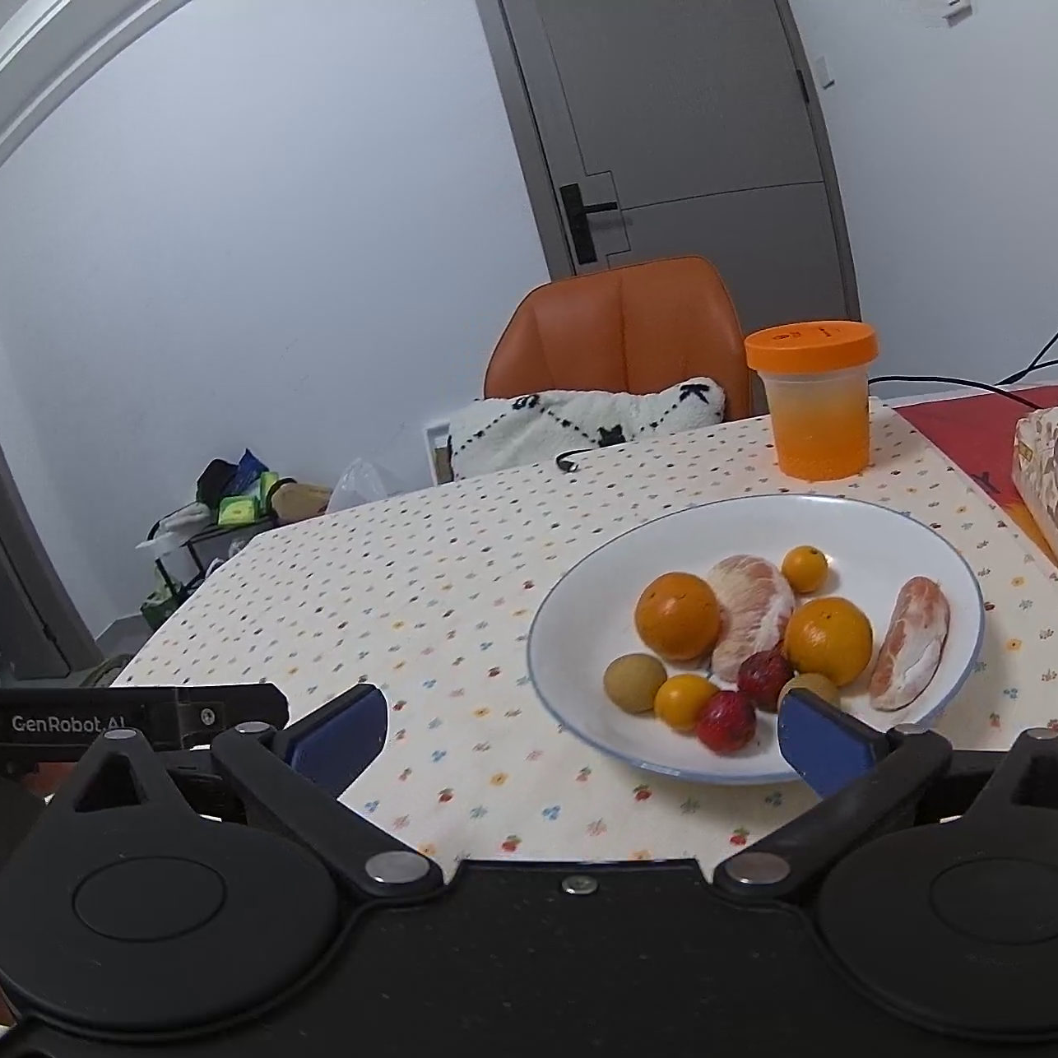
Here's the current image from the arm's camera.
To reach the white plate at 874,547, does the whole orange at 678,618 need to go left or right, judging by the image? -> right
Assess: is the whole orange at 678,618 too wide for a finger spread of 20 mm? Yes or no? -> yes
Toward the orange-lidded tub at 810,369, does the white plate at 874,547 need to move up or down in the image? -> up
